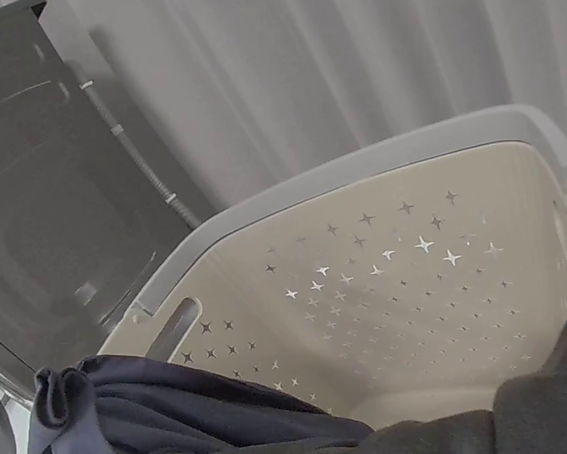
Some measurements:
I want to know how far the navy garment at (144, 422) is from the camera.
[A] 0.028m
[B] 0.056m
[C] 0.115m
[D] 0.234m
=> D
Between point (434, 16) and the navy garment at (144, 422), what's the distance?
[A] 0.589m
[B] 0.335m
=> A
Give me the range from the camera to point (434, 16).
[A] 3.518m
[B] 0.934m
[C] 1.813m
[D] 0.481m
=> D
